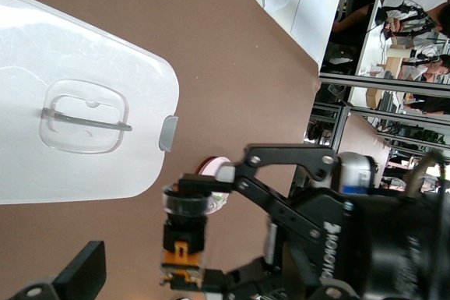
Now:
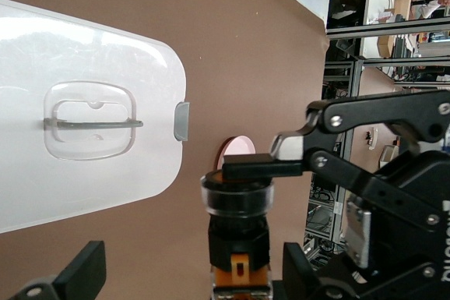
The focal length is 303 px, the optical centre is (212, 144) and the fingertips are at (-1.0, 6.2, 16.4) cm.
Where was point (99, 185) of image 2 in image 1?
[81, 178]
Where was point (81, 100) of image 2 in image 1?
[79, 98]
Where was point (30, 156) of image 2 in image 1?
[24, 140]
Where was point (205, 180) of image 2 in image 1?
[166, 189]
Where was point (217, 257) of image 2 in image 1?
[168, 243]
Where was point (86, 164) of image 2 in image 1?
[73, 156]
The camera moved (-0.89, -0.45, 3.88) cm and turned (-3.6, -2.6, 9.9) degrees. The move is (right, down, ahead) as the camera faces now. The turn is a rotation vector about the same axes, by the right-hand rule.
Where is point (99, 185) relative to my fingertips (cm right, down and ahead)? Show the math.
Same point in image 1: (81, 178)
Lens distortion: small
Corrected for the turn = (81, 178) rotated by (3.6, 2.6, -9.9) degrees = (104, 179)
Parallax in y = 179 - 185 = -6 px, too small to triangulate
Depth by eye ~ 39.4 cm
Right of the camera = (x - centre x) * depth / focal length = (99 - 212) * 39.4 / 303 = -14.7 cm
Down from the camera = (y - centre y) * depth / focal length = (185 - 144) * 39.4 / 303 = 5.3 cm
From the fingertips = (right, down, depth) - fingertips = (-14.7, 5.3, 39.4) - (-1.0, 6.2, 16.4) = (-13.7, -0.9, 23.0) cm
Would closing now pinch that exact spot? no
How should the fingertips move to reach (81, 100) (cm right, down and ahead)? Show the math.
Same point in image 1: (79, 98)
Lens distortion: small
Corrected for the turn = (79, 98) rotated by (3.6, 2.6, -9.9) degrees = (86, 102)
Parallax in x = 86 - 81 = 5 px, too small to triangulate
Depth by eye ~ 35.9 cm
Right of the camera ~ -15.7 cm
Down from the camera ~ -5.2 cm
From the fingertips = (right, down, depth) - fingertips = (-15.7, -5.2, 35.9) - (-1.0, 6.2, 16.4) = (-14.7, -11.4, 19.5) cm
Would closing now pinch that exact spot? no
